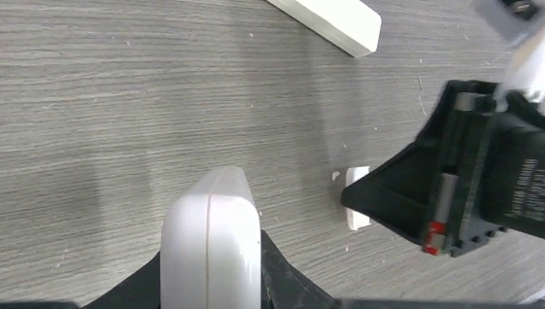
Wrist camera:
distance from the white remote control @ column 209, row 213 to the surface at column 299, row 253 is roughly 26.9 cm
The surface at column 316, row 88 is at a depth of 35.3 cm.
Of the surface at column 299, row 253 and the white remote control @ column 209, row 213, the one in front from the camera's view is the white remote control @ column 209, row 213.
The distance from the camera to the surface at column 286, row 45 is 33.7 cm.
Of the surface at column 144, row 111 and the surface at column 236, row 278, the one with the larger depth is the surface at column 144, row 111.
